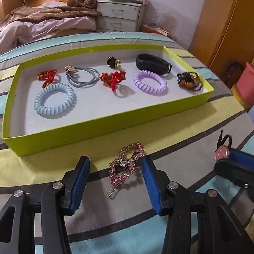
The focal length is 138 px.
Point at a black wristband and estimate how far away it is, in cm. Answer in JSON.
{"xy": [152, 64], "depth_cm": 21.2}
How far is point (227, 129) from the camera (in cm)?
17.2
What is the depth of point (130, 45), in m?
0.229
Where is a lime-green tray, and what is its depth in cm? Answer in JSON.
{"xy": [95, 133], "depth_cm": 13.5}
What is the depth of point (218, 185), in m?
0.116
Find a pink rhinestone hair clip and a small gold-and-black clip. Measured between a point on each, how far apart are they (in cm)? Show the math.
Pink rhinestone hair clip: pixel (126, 164), depth ≈ 12.3 cm
Small gold-and-black clip: pixel (113, 62), depth ≈ 21.3 cm
Gap across the image ≈ 14.0 cm
Depth gap = 21.3 - 12.3 = 9.0 cm
Distance = sqrt(gap across the image^2 + depth gap^2) = sqrt(14.0^2 + 9.0^2) = 16.6 cm
